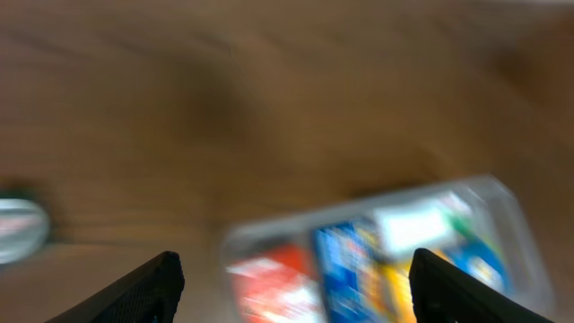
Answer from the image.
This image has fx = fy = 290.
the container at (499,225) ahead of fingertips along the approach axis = 8 inches
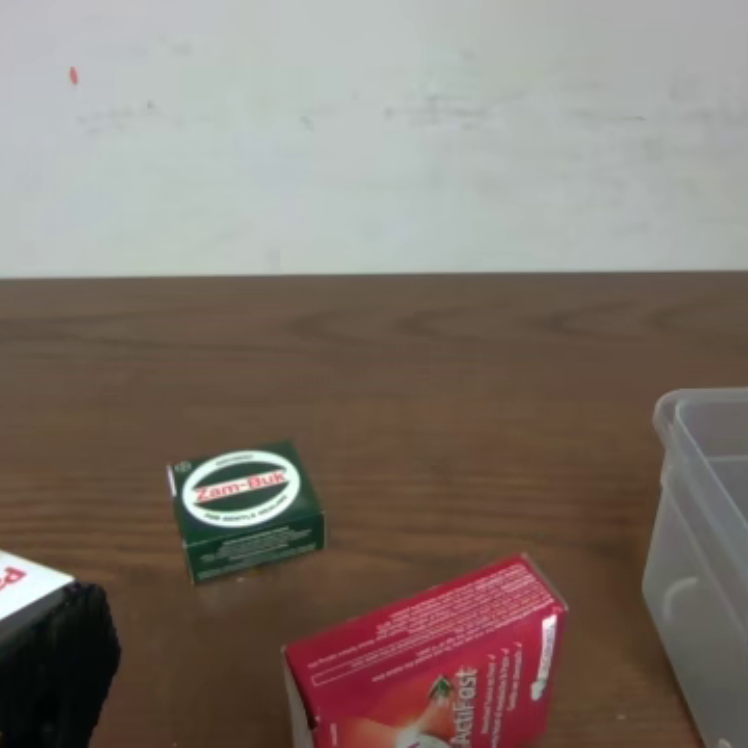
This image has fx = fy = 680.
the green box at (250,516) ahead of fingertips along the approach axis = 7 inches
